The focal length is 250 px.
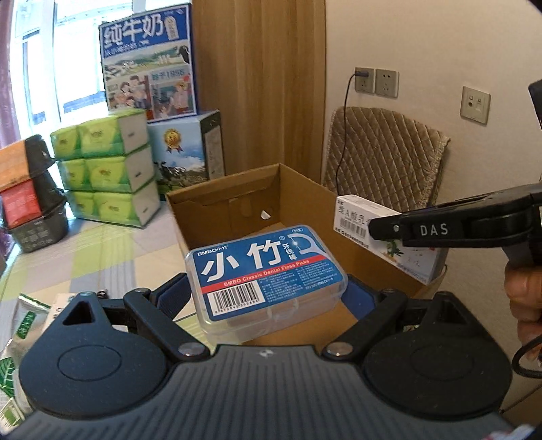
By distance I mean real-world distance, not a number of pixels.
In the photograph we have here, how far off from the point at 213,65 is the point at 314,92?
15.90 inches

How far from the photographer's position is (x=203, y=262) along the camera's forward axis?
0.442 feet

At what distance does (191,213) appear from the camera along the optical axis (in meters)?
0.408

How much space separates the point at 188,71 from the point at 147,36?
13.8cm

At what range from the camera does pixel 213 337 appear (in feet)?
0.381

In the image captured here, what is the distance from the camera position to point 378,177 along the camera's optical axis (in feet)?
2.402

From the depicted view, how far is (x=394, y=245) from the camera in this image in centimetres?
19.5

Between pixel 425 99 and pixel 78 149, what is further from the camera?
pixel 425 99

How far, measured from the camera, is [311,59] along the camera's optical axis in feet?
2.543

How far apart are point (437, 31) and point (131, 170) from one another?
2.809 ft

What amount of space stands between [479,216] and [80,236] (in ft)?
2.232

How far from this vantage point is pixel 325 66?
82.1cm

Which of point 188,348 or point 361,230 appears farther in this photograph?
point 361,230

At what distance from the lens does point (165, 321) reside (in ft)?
0.239

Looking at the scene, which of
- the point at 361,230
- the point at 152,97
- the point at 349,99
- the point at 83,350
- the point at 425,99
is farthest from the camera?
the point at 349,99

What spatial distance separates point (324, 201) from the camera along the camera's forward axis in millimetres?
382

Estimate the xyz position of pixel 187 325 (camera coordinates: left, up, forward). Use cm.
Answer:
(11.1, -15.5, 32.3)

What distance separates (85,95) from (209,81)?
1.234 meters

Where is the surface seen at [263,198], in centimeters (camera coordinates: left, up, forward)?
(0.5, 3.2, 47.2)

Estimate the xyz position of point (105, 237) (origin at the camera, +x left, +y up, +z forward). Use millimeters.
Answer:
(365, -49, 491)

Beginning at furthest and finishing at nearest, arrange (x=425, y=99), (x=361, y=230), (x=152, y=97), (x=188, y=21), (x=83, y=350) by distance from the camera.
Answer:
(x=425, y=99) → (x=152, y=97) → (x=188, y=21) → (x=361, y=230) → (x=83, y=350)

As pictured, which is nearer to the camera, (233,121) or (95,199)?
(95,199)

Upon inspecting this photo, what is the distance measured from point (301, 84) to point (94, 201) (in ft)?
2.450
